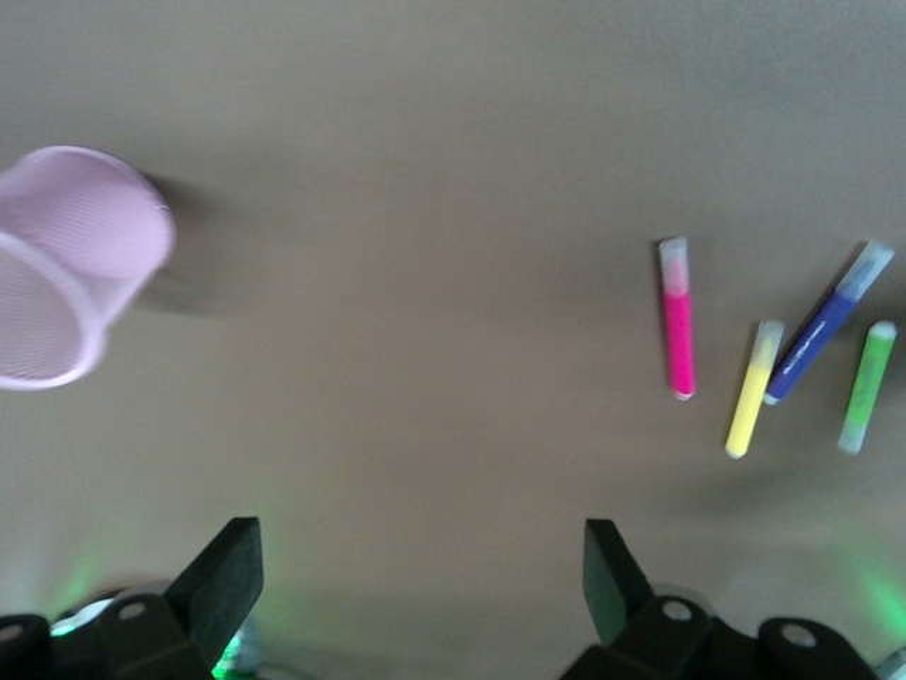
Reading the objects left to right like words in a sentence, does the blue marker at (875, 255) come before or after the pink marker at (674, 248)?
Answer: After
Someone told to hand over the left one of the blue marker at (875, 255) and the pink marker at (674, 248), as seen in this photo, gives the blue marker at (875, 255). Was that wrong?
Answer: Yes
